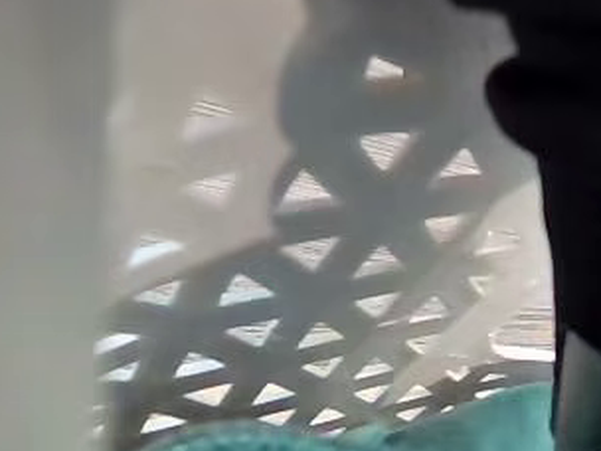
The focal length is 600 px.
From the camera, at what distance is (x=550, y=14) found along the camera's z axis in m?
0.07

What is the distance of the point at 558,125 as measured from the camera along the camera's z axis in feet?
0.23

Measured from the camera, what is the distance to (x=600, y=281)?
0.252 ft

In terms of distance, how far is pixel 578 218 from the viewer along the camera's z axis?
0.246 ft

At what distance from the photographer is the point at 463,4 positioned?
0.08 m

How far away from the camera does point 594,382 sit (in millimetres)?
84

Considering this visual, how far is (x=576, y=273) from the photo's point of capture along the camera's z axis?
0.08 meters

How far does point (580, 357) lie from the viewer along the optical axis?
0.09 metres
